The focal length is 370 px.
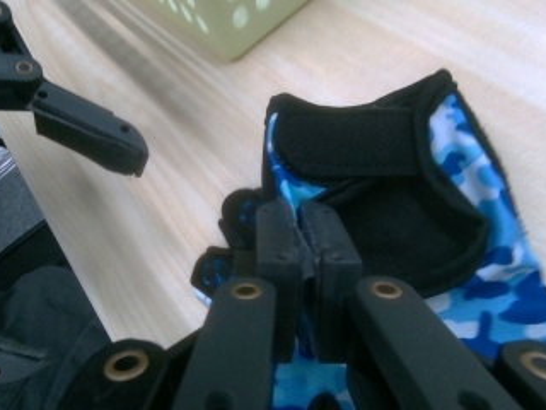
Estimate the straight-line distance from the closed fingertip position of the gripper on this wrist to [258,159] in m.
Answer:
0.066

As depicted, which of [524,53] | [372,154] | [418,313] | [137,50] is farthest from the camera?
[137,50]

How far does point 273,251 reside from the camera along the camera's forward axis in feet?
0.260

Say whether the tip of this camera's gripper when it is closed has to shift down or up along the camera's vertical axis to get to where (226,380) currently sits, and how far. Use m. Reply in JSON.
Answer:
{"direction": "down", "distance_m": 0.016}

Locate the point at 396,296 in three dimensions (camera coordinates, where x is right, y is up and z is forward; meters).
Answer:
(0.023, -0.017, 0.069)

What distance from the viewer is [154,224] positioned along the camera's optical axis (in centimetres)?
16.9

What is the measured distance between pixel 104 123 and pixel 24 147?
12.4cm

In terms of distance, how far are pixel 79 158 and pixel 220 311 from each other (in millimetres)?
171

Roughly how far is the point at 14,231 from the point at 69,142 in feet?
3.548

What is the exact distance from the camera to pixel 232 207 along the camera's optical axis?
0.157 metres

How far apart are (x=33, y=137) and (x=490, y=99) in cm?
23.9

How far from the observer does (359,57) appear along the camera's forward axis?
0.604ft

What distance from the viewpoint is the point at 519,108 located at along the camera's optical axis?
155 mm

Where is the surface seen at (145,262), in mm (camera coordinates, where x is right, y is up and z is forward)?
(-56, -25, 162)

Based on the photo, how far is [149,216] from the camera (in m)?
0.172

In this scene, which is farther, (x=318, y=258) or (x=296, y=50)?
(x=296, y=50)

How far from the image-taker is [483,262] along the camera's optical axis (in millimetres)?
113

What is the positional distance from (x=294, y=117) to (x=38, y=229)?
395 mm

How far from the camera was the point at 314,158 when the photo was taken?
0.131 meters

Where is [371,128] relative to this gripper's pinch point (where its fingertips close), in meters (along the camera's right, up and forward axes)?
(0.030, 0.034, 0.021)

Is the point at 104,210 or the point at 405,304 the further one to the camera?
the point at 104,210

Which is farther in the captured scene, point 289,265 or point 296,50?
point 296,50

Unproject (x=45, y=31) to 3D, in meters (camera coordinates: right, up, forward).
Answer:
(-0.162, 0.123, 0.255)

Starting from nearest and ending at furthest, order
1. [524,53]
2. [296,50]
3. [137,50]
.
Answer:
[524,53] < [296,50] < [137,50]

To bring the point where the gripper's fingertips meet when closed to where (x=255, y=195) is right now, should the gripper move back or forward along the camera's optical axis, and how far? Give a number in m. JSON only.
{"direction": "forward", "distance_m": 0.045}

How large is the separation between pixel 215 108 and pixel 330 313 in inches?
5.56

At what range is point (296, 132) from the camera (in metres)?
0.132
